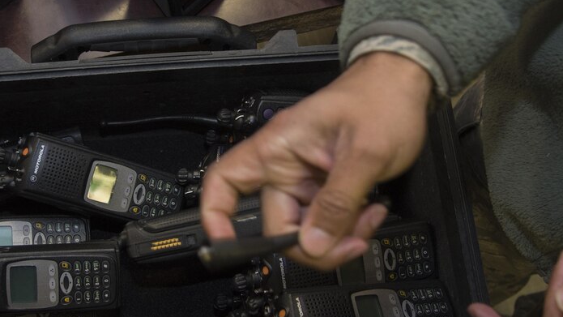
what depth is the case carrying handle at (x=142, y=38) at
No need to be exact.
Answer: 86 centimetres
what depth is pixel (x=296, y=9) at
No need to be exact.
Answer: 101 centimetres
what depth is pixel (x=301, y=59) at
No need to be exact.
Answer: 86 centimetres
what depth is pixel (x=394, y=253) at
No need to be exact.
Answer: 88 centimetres
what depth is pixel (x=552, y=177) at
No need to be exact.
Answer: 72 centimetres
